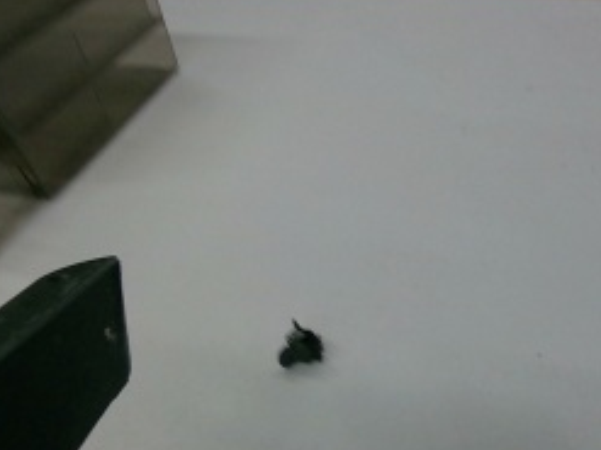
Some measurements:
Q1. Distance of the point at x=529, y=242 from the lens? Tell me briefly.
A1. The point at x=529, y=242 lies at roughly 20.7 cm from the camera.

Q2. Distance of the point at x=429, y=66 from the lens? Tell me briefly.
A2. The point at x=429, y=66 lies at roughly 31.6 cm from the camera.

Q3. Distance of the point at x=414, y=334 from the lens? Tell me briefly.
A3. The point at x=414, y=334 lies at roughly 18.4 cm from the camera.

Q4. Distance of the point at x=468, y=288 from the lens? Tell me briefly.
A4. The point at x=468, y=288 lies at roughly 19.5 cm from the camera.

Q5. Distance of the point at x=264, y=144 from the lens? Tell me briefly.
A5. The point at x=264, y=144 lies at roughly 28.0 cm from the camera.

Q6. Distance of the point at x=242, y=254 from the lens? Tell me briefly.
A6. The point at x=242, y=254 lies at roughly 22.5 cm from the camera.

